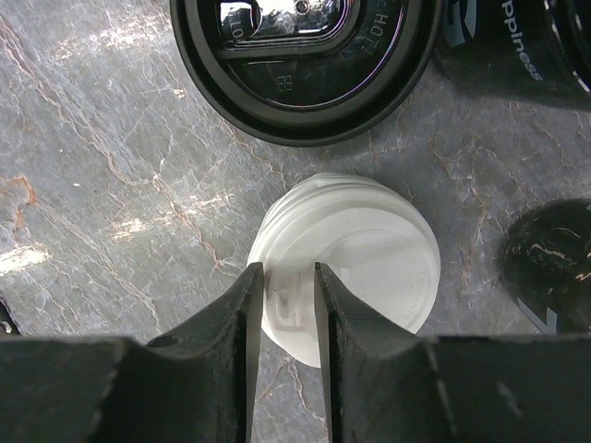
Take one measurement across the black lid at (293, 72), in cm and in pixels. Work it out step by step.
Physical size ≈ 7.8 cm
Endpoints: (189, 72), (421, 72)
Apparent size = 421 − 189 = 232 px
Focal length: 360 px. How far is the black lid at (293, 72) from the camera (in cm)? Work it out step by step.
Depth = focal length × physical size ÷ apparent size = 360 × 7.8 ÷ 232 = 12.1 cm
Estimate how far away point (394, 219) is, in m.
0.14
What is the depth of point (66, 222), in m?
0.18
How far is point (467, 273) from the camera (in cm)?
19.5
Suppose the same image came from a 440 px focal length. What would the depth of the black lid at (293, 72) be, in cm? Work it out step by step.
Depth = focal length × physical size ÷ apparent size = 440 × 7.8 ÷ 232 = 14.8 cm
